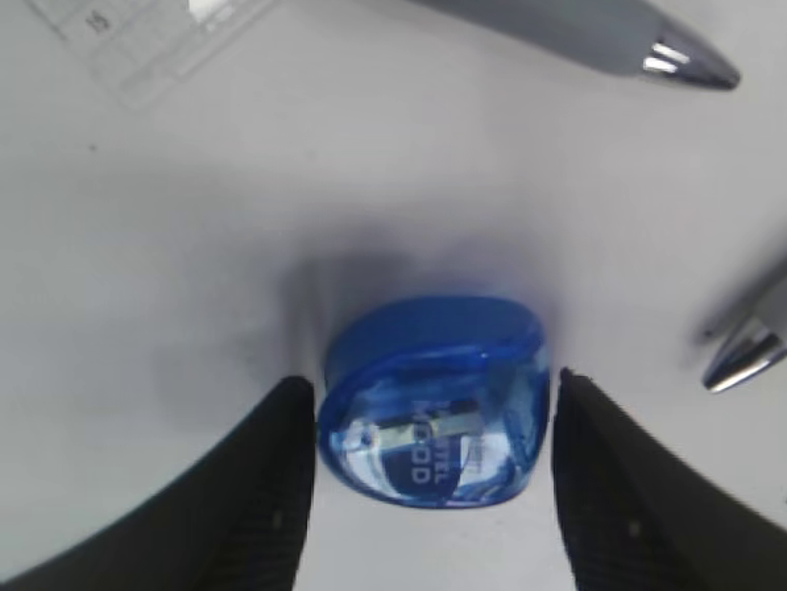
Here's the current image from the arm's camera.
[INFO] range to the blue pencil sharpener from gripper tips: 16 mm
